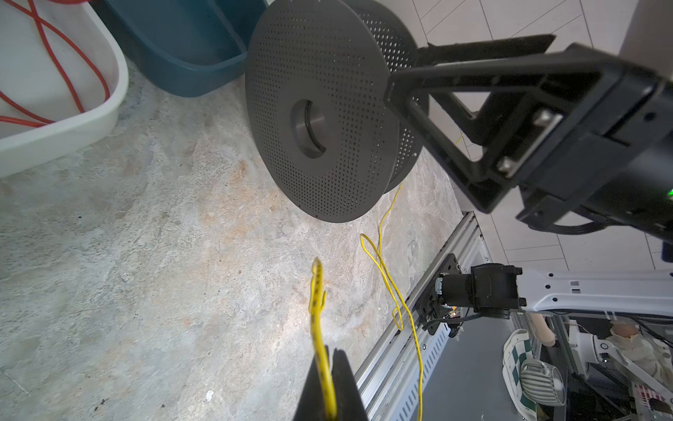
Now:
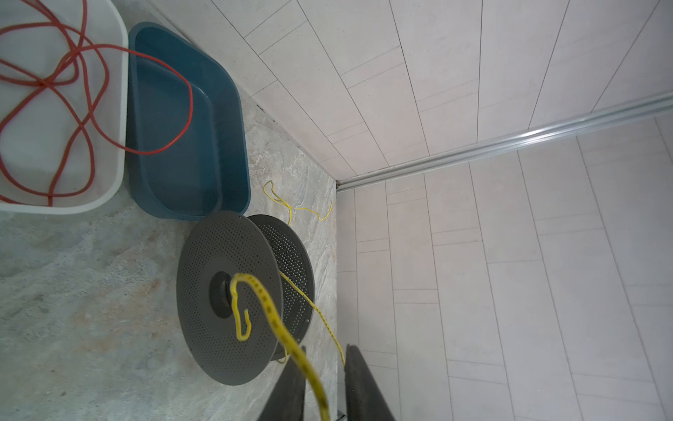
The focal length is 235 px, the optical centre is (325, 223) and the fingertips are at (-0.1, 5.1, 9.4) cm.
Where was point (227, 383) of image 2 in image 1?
[351, 220]
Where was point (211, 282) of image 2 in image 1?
[290, 124]
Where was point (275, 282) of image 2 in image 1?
[373, 61]
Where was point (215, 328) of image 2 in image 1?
[315, 173]
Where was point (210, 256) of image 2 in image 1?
[278, 86]
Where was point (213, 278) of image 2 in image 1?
[289, 117]
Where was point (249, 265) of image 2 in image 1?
[332, 65]
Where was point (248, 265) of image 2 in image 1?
[330, 66]
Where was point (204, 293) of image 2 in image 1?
[289, 139]
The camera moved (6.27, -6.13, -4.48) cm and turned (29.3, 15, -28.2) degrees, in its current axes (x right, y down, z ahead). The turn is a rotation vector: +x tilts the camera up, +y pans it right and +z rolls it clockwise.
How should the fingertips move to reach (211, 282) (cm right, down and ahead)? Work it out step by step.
Same point in image 1: (290, 124)
Lens distortion: small, but non-square pixels can throw off triangulation
Estimated depth ≈ 29.6 cm
Right of the camera ≈ -14.3 cm
Down from the camera ≈ 6.9 cm
From the fingertips = (right, down, depth) − fingertips = (-14.3, 6.9, 29.6) − (-0.1, 5.1, 9.4) = (-14.2, 1.8, 20.2) cm
Between the fingers? no
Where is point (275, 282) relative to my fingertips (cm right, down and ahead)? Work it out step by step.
Same point in image 1: (373, 61)
Lens distortion: small, but non-square pixels can throw off triangulation
Estimated depth ≈ 25.2 cm
Right of the camera ≈ -5.3 cm
Down from the camera ≈ 5.8 cm
From the fingertips = (right, down, depth) − fingertips = (-5.3, 5.8, 25.2) − (-0.1, 5.1, 9.4) = (-5.2, 0.7, 15.8) cm
Between the fingers? no
